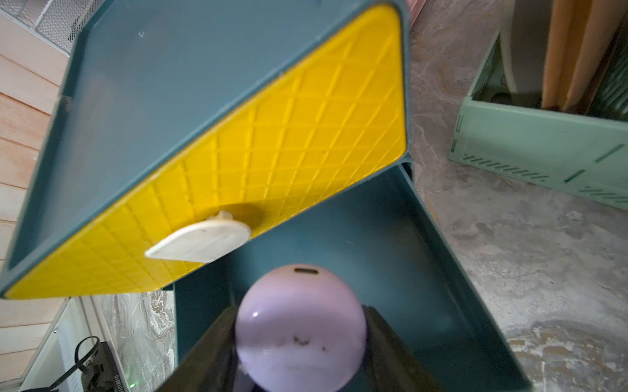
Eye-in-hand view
How far are the gripper fingertips from the lilac earphone case @ x=298, y=325 (cm)?
2.5 centimetres.
